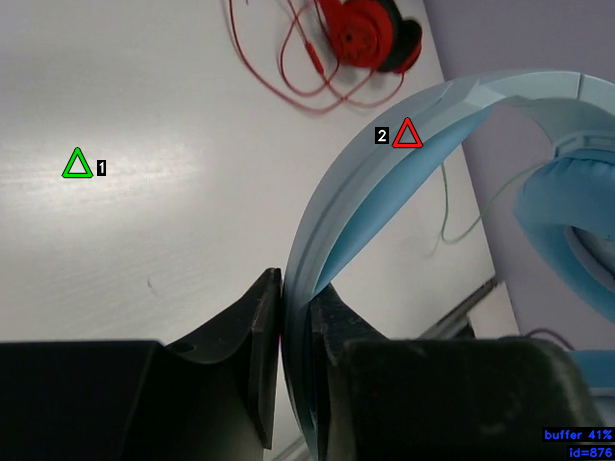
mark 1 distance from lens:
279 millimeters.
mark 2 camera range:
111 millimeters.
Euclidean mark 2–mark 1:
264 millimeters.
